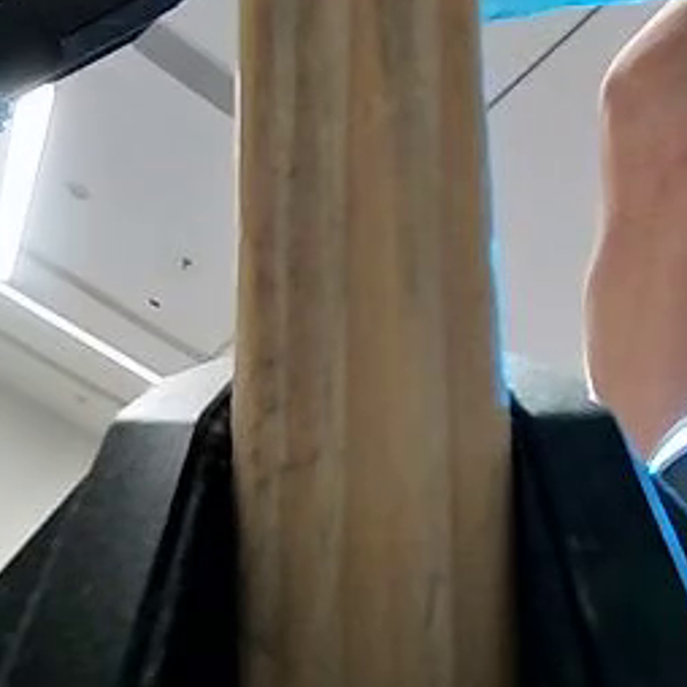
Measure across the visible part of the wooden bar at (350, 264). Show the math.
Real size ≈ 2.2 cm
Edges: (241, 265), (487, 264)
Size in the image = √((487 − 241)² + (265 − 264)²) = 246 px
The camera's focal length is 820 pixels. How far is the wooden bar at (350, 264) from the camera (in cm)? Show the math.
Depth = focal length × real size / size in the image = 820 × 2.2 / 246 = 7.3 cm
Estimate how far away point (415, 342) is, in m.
0.070
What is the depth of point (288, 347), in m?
0.070
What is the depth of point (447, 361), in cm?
7.0
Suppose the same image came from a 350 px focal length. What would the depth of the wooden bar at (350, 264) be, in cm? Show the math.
Depth = focal length × real size / size in the image = 350 × 2.2 / 246 = 3.1 cm
